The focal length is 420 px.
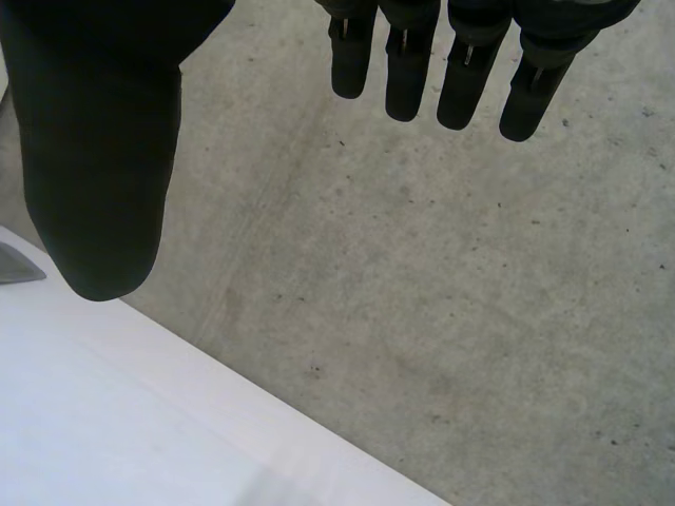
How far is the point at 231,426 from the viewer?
556mm

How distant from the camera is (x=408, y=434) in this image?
25.84 inches

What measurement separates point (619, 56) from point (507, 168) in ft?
0.722

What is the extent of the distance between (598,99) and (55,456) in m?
0.795

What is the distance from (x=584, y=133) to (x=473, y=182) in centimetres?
17.3

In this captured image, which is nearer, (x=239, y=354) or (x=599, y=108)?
(x=599, y=108)

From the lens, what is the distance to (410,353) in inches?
25.81

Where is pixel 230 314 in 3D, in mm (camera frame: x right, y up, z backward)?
(-178, -113, -718)

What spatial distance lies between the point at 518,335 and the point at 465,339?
0.077 metres

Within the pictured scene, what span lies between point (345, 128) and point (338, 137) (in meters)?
0.019

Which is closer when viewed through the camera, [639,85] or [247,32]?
[639,85]

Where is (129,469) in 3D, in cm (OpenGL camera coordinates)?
(-20.1, -21.7, -40.5)

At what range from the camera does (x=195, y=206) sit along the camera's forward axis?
0.730 m

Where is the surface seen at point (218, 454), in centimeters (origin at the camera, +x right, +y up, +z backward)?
(-13.6, -24.3, -48.9)

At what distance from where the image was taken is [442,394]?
0.646 meters

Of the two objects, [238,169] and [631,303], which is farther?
[238,169]

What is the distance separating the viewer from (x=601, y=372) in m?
0.599

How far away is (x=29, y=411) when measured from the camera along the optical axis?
41.4 centimetres

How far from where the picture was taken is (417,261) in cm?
65.3

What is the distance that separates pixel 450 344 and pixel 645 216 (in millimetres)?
333

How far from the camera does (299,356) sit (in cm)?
69.3
